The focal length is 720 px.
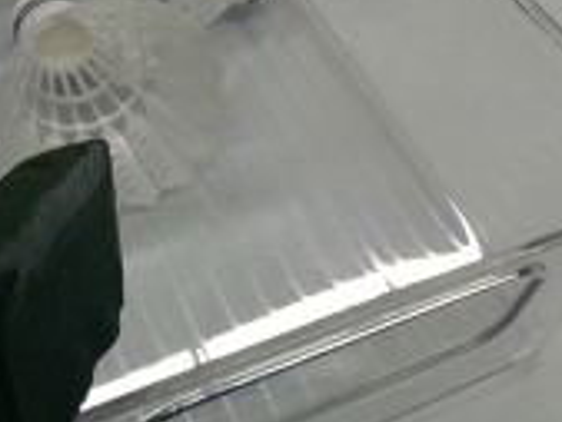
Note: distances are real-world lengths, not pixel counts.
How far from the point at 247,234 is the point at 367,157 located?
0.171ft

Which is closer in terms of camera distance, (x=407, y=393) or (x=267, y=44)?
(x=407, y=393)

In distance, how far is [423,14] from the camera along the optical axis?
0.29 meters

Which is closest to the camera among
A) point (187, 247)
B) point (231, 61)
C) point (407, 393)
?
point (407, 393)

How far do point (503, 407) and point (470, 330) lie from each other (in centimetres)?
2.3

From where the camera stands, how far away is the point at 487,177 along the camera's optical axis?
0.24 m

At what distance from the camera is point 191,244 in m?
0.22

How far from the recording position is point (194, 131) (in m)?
0.23

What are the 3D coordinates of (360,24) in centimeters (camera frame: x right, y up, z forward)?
(3.2, 7.4, 28.6)

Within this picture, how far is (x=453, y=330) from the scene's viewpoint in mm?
205

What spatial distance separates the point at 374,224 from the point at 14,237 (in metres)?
0.16

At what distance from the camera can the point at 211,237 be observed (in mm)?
218

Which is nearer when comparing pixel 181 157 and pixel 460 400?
pixel 460 400

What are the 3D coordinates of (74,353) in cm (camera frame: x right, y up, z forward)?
(-2.5, -1.7, 8.8)

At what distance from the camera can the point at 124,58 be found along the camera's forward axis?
0.23 metres

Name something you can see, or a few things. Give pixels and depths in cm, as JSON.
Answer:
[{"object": "slot handle", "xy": [330, 373], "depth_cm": 19.5}]

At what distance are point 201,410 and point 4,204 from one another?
11.2 centimetres

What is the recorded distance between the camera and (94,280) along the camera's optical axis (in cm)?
9.4
